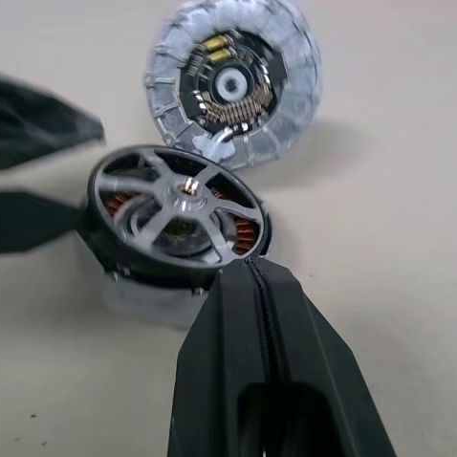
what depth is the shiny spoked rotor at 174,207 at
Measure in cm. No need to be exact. 18 centimeters.
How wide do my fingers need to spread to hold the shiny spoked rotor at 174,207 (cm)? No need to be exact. About 9 centimeters.
